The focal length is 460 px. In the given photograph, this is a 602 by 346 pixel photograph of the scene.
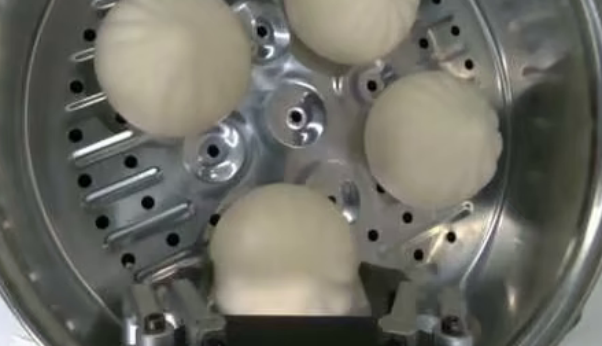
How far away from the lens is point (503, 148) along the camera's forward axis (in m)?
0.285

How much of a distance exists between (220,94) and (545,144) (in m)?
0.181

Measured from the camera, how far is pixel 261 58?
0.251 m

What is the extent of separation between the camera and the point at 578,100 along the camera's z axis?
24.1 centimetres

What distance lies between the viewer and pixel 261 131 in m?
0.249

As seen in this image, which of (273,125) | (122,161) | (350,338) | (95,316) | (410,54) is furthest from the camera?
(410,54)

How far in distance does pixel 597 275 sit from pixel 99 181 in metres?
0.241

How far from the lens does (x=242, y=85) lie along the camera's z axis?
0.220m

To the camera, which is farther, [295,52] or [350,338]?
[295,52]

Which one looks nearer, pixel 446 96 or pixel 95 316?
pixel 95 316

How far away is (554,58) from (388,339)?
18.6cm

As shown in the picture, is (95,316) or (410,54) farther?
(410,54)

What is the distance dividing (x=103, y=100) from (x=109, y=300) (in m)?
0.098

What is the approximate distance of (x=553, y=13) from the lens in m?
0.244

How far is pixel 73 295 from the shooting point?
0.623 ft

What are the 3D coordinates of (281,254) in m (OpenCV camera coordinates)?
(-0.010, 0.041, 0.231)

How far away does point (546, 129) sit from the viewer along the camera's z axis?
25.9 cm

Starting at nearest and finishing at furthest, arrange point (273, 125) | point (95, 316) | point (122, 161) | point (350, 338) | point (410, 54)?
point (350, 338) < point (95, 316) < point (122, 161) < point (273, 125) < point (410, 54)

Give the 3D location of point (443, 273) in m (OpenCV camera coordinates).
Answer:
(0.084, 0.059, 0.275)

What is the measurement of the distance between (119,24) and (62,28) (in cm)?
4.8

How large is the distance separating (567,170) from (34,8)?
0.272 meters

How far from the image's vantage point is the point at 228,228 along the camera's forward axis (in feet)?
0.782

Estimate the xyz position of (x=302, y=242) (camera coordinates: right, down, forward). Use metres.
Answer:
(0.000, 0.035, 0.233)
